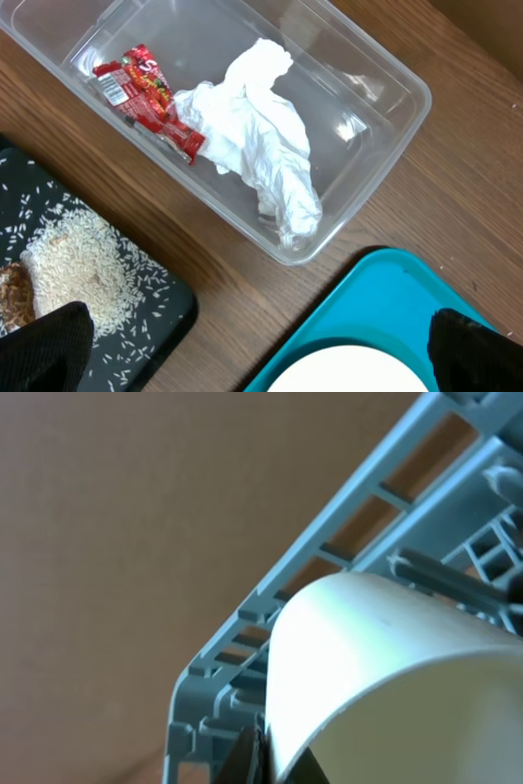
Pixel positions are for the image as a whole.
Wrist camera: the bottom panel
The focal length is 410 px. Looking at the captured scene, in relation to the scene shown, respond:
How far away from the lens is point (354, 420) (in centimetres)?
26.6

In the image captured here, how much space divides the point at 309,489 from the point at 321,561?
6.8 cm

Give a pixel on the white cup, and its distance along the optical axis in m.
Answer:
(440,714), 0.134 m

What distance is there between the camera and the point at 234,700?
37.9cm

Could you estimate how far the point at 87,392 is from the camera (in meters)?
0.24

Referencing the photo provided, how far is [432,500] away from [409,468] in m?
0.02

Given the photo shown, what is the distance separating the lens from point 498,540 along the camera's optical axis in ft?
0.74

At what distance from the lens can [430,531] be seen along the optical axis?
233 mm

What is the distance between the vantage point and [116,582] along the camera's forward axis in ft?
1.21

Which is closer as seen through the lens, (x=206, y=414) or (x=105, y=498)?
(x=206, y=414)

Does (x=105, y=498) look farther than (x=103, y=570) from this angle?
No

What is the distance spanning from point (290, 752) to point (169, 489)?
0.26 meters

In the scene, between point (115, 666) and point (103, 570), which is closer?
point (103, 570)

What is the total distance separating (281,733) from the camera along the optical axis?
8.3 centimetres

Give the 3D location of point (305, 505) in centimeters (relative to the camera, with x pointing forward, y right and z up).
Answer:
(31.7, 3.4, 6.3)

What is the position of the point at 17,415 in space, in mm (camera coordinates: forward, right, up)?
(250, -147, 104)

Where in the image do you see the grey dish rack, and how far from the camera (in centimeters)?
(477, 449), 20.2 centimeters

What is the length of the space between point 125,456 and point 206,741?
247mm

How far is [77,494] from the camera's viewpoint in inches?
11.66
